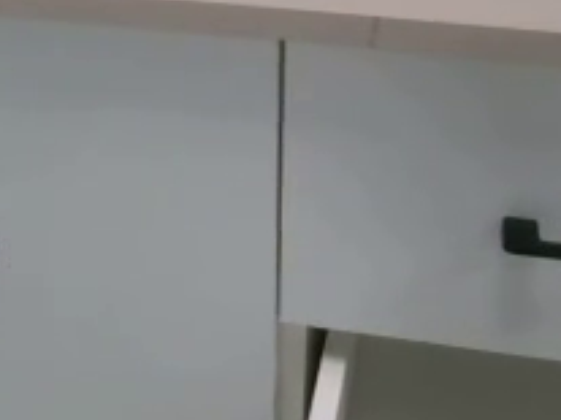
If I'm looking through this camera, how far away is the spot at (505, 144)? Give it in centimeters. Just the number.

49.5

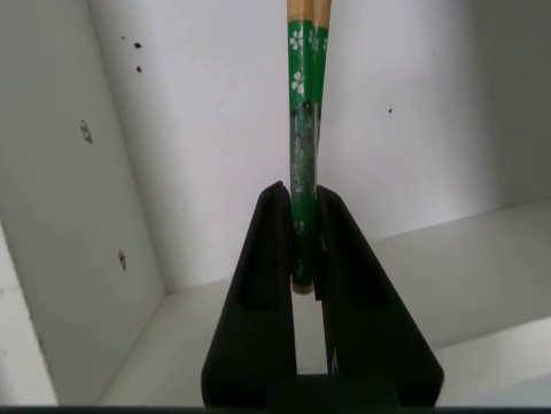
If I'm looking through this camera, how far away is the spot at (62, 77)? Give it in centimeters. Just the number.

16.3

